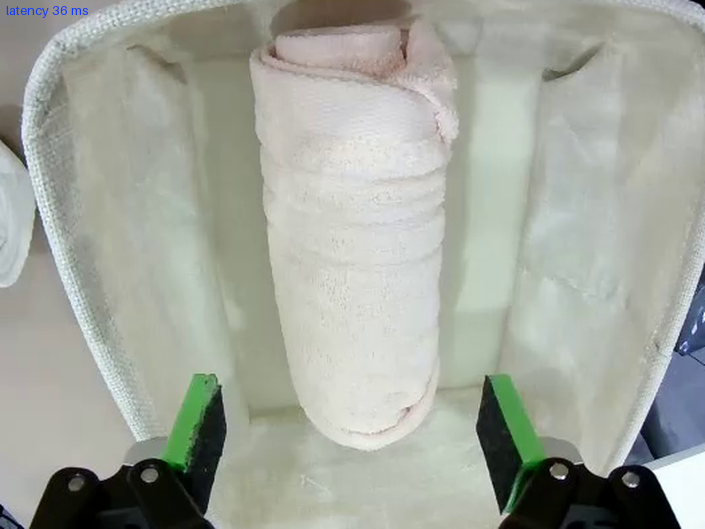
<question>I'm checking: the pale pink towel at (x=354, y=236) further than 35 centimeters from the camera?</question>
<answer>nope</answer>
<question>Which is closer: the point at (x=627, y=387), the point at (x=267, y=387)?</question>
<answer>Looks like the point at (x=627, y=387).</answer>
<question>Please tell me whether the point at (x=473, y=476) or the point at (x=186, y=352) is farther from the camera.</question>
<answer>The point at (x=473, y=476) is more distant.</answer>
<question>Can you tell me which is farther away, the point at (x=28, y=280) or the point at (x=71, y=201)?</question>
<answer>I think the point at (x=28, y=280).</answer>
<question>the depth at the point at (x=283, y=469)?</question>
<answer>Roughly 29.2 centimeters from the viewpoint.</answer>
